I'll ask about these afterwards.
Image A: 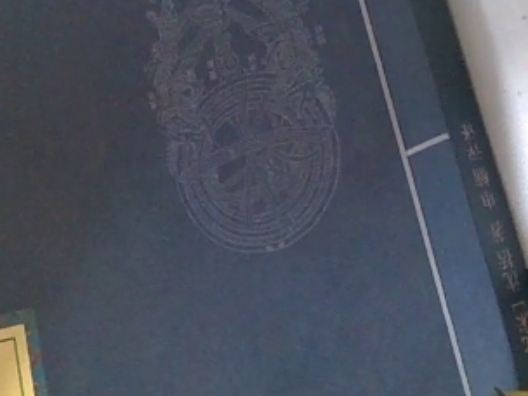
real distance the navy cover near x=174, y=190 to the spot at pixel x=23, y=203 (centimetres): 3.4
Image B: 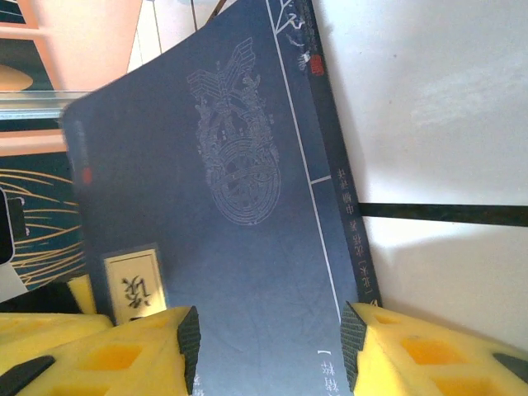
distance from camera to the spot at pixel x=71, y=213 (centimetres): 65.4
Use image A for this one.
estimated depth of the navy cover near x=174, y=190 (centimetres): 13.9
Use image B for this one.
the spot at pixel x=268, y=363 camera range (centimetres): 12.2
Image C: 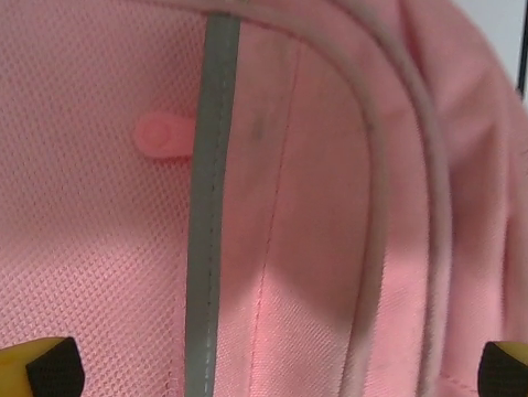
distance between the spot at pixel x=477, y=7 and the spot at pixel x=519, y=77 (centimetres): 3.7
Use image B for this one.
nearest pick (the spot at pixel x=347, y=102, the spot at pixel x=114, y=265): spot at pixel x=347, y=102
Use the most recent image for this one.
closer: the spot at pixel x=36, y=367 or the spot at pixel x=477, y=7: spot at pixel x=36, y=367
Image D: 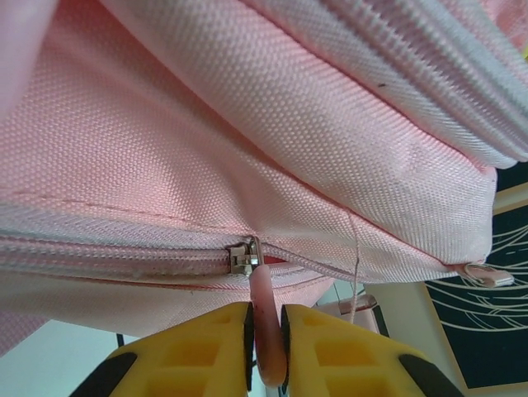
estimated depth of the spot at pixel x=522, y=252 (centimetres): 63.5
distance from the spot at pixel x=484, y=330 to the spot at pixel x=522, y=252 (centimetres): 17.2
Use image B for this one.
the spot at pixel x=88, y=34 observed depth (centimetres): 40.8
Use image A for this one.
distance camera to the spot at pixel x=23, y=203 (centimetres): 14.8
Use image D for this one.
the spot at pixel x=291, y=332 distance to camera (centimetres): 7.3
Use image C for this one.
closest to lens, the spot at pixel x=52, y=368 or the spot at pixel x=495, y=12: spot at pixel x=52, y=368
